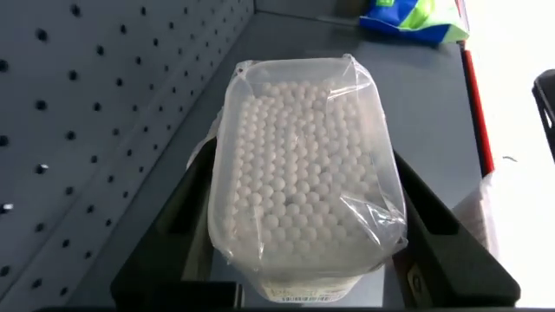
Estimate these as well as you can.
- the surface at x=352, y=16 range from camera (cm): 41.8
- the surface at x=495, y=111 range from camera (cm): 29.6
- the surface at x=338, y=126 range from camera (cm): 11.3
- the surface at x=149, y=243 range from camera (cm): 8.4
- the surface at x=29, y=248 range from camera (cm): 18.7
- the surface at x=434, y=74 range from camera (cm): 33.4
